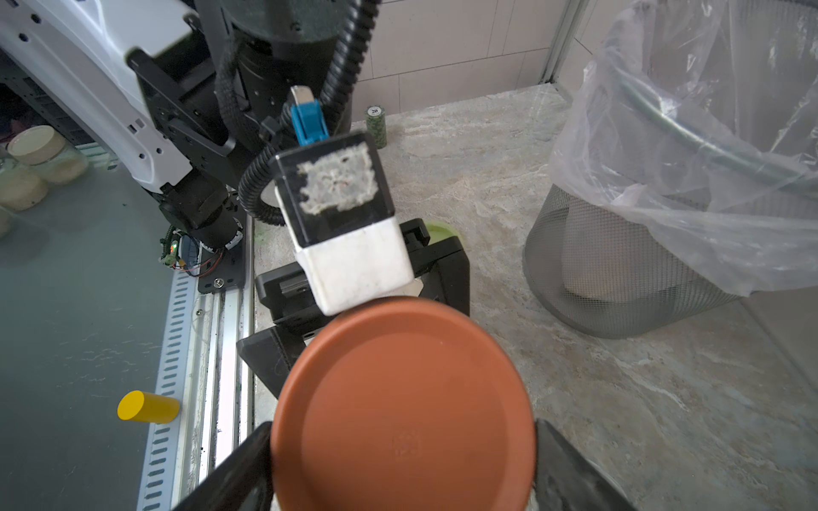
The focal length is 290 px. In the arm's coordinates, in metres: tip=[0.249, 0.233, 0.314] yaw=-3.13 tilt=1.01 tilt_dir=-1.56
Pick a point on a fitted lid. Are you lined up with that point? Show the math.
Fitted lid: at (404, 421)
Where the gripper would land if it went straight down: (398, 434)
Gap right in the image ≈ 0.002 m
Gap up in the image ≈ 0.003 m
Image right, in the arm's axes = (cos(yaw), sin(yaw)) = (cos(-3.13), sin(-3.13)) = (-1.000, -0.012)
Image up, in the arm's axes = (-sin(yaw), cos(yaw)) = (0.012, -1.000)
Move = gap right * image right + gap up * image up = 0.002 * (-1.000, -0.012) + 0.003 * (0.012, -1.000) = (-0.002, -0.003) m
Goal = tip + move = (0.249, 0.233) + (-0.002, -0.003) = (0.247, 0.230) m
Distance to move = sqrt((-0.002)^2 + (-0.003)^2) = 0.004 m
Lined up (within 0.02 m)? 0.004 < 0.02, so yes
